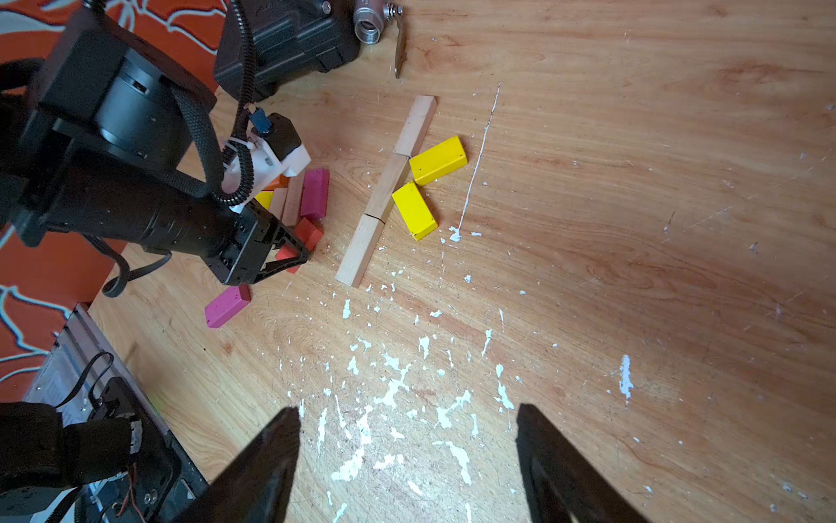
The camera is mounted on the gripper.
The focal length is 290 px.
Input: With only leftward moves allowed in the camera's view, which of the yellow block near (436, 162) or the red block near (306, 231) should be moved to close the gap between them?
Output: The yellow block.
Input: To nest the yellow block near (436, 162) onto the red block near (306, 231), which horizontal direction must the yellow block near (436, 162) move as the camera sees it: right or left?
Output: Left.
